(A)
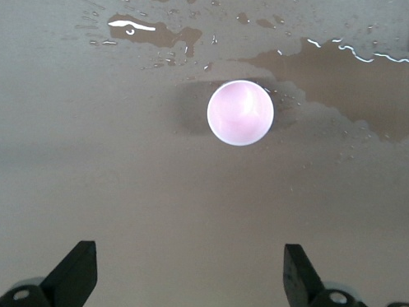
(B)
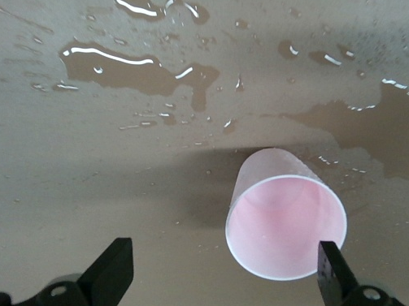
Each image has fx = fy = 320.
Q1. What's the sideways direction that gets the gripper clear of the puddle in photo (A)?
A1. Left.

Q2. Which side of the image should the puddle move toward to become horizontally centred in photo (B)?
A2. Right.

